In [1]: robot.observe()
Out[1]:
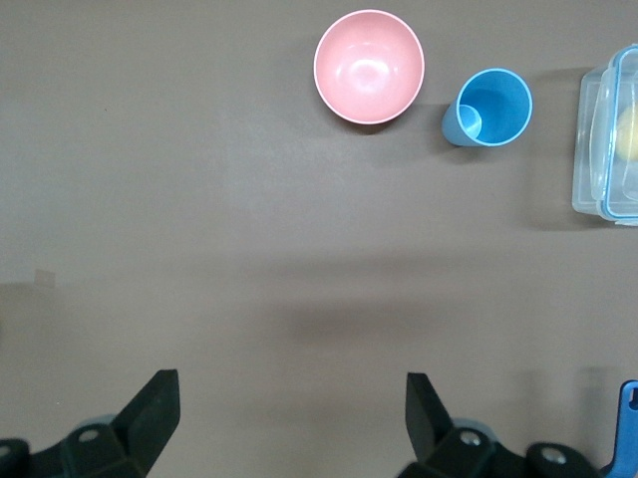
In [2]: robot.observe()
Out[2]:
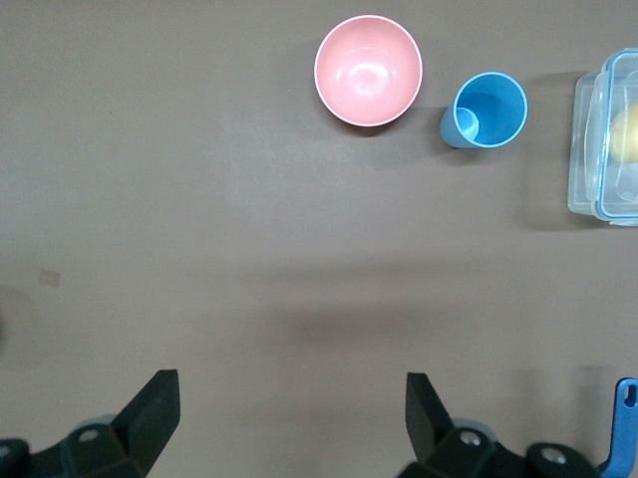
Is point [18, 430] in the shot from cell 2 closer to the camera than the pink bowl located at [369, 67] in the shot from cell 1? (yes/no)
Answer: no
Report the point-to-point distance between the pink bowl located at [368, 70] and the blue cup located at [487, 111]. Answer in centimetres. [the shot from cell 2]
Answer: 16.7 cm
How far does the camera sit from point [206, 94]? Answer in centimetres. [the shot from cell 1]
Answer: 52.9 cm
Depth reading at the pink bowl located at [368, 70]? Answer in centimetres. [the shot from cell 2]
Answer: 52.1 cm
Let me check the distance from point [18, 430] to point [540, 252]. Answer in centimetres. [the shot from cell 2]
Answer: 83.6 cm
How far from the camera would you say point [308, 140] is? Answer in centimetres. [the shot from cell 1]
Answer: 53.3 cm
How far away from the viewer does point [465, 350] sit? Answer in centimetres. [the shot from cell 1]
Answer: 56.2 cm
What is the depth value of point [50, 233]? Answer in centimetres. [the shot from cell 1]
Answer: 55.4 cm
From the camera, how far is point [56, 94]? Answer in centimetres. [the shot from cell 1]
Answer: 53.2 cm
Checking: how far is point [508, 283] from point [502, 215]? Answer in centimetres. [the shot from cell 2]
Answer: 9.9 cm
